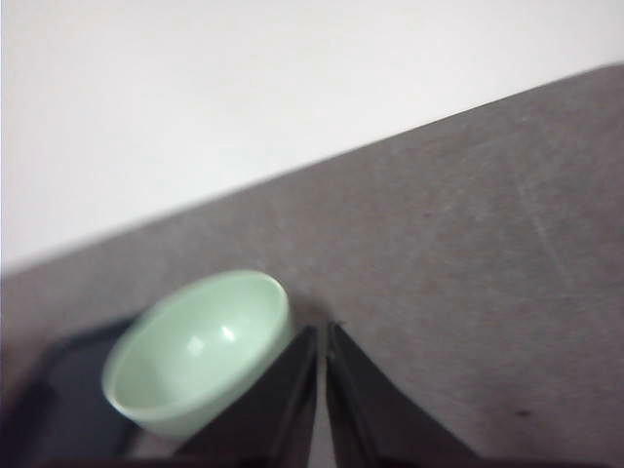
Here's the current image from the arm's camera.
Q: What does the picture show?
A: It shows a pale green bowl by a grey-brown surface, with dark gripper fingers in the foreground.
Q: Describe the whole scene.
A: A pale green bowl sits at the left, next to a dark, flat object, with a mottled grey-brown surface filling much of the view. The dark fingers of a gripper reach in from the bottom edge. The background at the top is plain white, and the photo is somewhat blurry.
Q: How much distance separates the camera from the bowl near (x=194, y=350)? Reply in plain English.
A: 0.383m.
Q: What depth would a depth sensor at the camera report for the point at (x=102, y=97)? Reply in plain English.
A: Somewhere near 0.669m.
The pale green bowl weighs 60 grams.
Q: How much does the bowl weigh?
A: 60 grams
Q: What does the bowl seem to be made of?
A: It looks like smooth plastic or glazed ceramic.
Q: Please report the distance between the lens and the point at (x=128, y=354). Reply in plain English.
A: 0.342m or so.
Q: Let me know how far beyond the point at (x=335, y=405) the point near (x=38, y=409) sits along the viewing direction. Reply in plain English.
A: It's 0.297m deeper.
